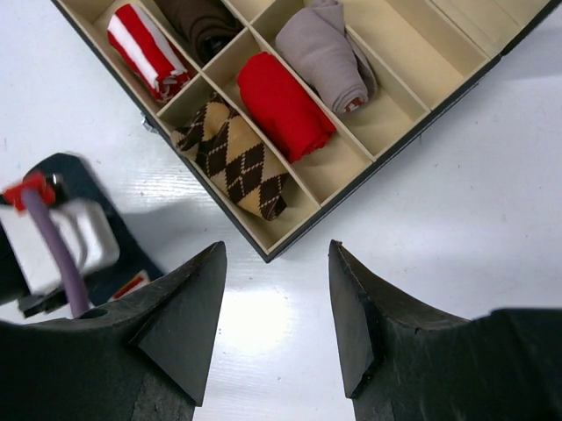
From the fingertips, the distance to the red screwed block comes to 5.8 inches.
